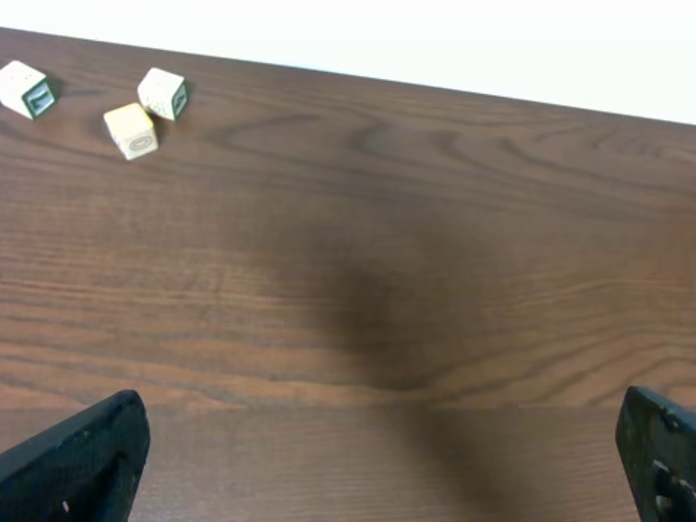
- viewer distance to the bird block near (128, 120): 40.8 cm.
- the bird block near (128, 120) measured width: 3.4 cm.
